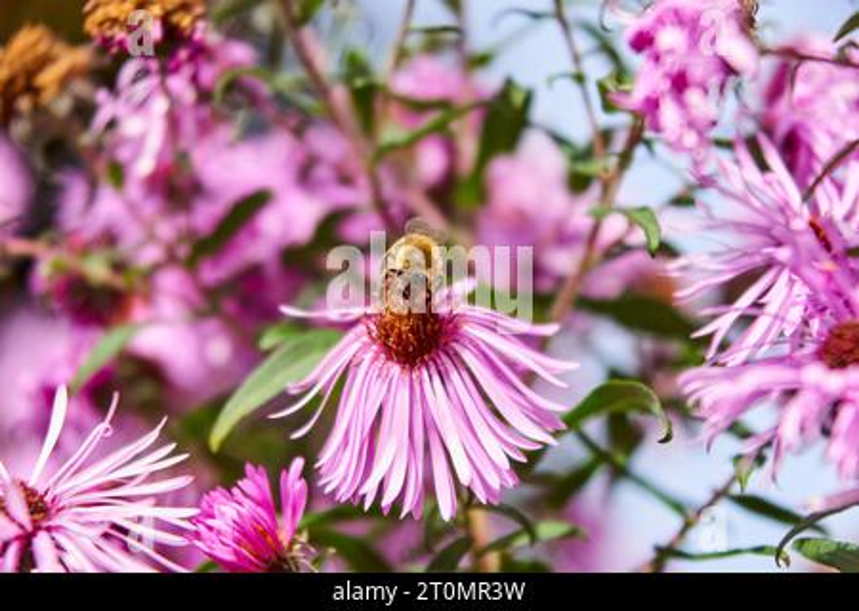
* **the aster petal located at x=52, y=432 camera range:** 27.4 cm
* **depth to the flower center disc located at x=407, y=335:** 28.2 cm
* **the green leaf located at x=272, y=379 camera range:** 29.7 cm
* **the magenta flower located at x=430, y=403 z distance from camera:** 27.5 cm
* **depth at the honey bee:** 28.0 cm
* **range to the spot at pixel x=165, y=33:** 31.3 cm
